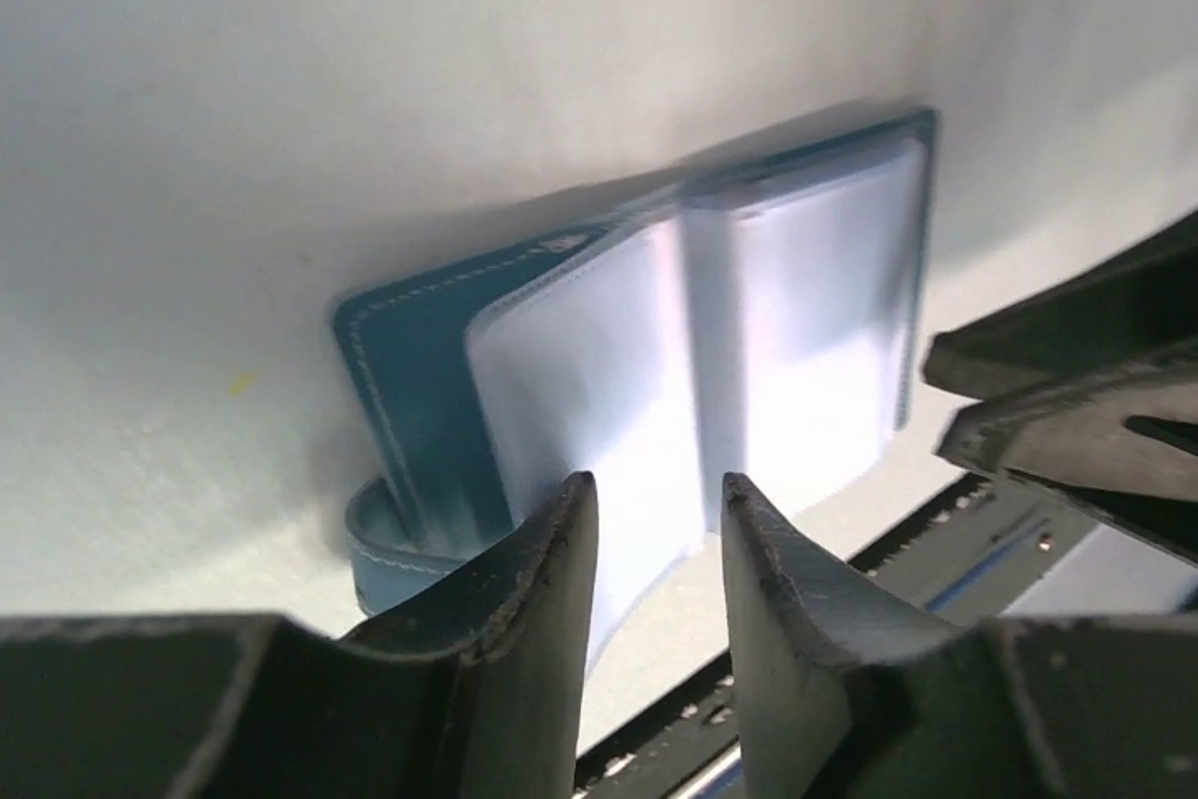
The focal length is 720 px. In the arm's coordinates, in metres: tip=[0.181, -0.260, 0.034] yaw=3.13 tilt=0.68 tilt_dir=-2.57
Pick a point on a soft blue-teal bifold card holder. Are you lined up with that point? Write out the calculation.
Soft blue-teal bifold card holder: at (668, 348)
Going straight down, the gripper lands at: (609, 445)
Gap right in the picture ≈ 0.019 m
Gap up in the picture ≈ 0.017 m
Picture right, in the arm's axes = (cos(yaw), sin(yaw)) = (cos(3.13), sin(3.13)) = (-1.000, 0.012)
Picture up, in the arm's axes = (-sin(yaw), cos(yaw)) = (-0.012, -1.000)
Move = gap right × picture right + gap up × picture up = 0.019 × (-1.000, 0.012) + 0.017 × (-0.012, -1.000) = (-0.019, -0.017) m
New position = tip + move = (0.181, -0.260) + (-0.019, -0.017) = (0.162, -0.277) m
Length of the move = √((-0.019)² + (-0.017)²) = 0.025 m
Lined up (within 0.02 m)? 0.025 ≥ 0.02, so no
